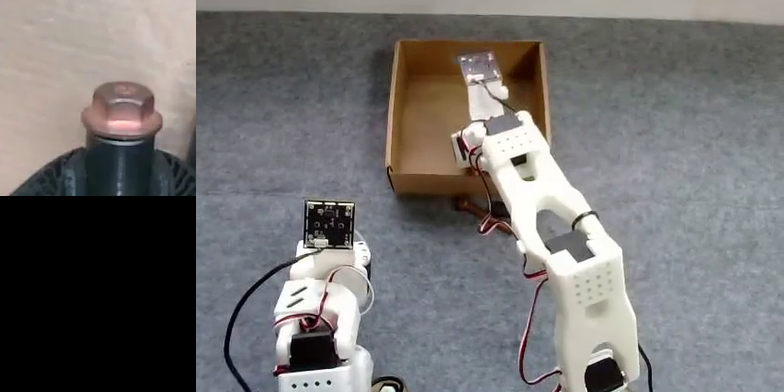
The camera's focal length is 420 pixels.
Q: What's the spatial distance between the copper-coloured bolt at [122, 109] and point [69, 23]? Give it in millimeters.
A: 50
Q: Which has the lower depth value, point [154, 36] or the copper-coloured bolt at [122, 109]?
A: copper-coloured bolt at [122, 109]
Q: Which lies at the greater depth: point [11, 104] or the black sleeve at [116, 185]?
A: point [11, 104]
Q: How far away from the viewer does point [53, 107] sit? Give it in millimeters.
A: 148
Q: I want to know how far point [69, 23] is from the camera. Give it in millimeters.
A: 147
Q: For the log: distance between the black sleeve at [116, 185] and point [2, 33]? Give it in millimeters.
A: 71
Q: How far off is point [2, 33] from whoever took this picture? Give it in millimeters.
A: 152
